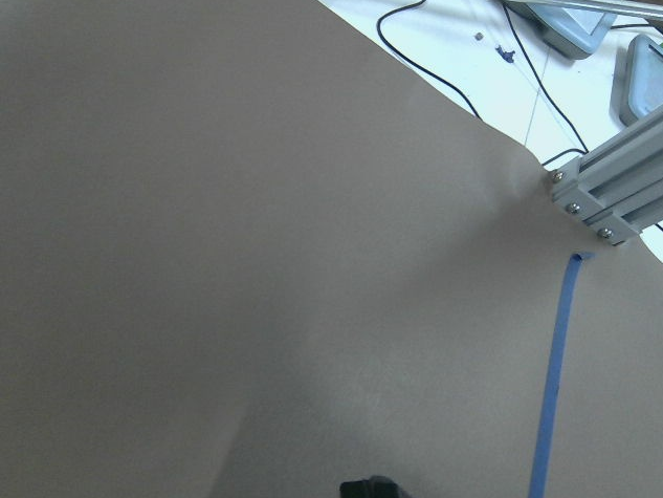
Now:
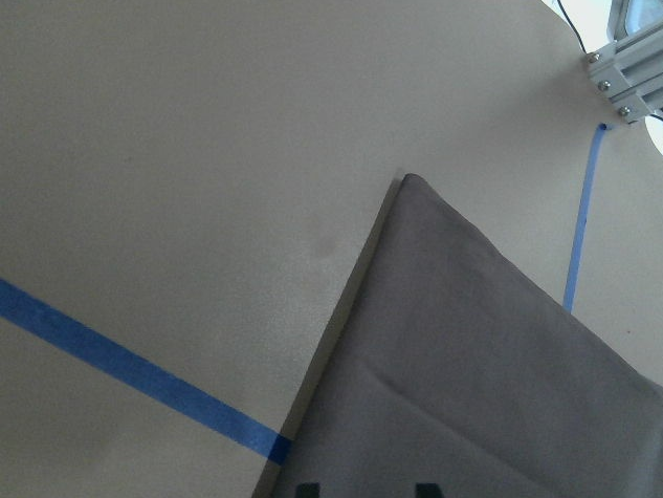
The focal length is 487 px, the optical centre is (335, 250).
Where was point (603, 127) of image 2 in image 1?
[578, 257]
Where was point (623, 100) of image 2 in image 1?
[600, 222]
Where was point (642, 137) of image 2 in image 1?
[638, 255]
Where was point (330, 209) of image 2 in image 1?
[155, 463]
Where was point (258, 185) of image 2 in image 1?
[46, 454]
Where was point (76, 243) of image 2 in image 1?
out of view
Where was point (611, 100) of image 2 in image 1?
[585, 222]
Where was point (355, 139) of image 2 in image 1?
[204, 358]
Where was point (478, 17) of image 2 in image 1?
[395, 162]
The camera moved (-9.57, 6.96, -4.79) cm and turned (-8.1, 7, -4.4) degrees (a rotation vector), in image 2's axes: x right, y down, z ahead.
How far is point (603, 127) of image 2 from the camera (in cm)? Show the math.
In image 1: (578, 257)
Lens distortion: small
Without the rotation = (578, 257) rotated by (8.1, -7, 4.4) degrees = (510, 205)
Disparity in x = 510 − 603 = -93 px
Pixels from centre = 510 − 335 = 175 px
Depth = (focal length × move right − pixels from centre × move ahead) ÷ disparity = (487 × (-9.57) − 175 × (-4.79)) ÷ (-93) = (-4660.59 − (-838.25)) ÷ (-93) = -3822.34 ÷ (-93) = 41.1 cm
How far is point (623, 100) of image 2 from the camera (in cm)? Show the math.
In image 1: (600, 222)
Lens distortion: small
Without the rotation = (600, 222) rotated by (8.1, -7, 4.4) degrees = (534, 173)
Disparity in x = 534 − 623 = -89 px
Pixels from centre = 534 − 335 = 199 px
Depth = (focal length × move right − pixels from centre × move ahead) ÷ disparity = (487 × (-9.57) − 199 × (-4.79)) ÷ (-89) = (-4660.59 − (-953.21)) ÷ (-89) = -3707.38 ÷ (-89) = 41.7 cm
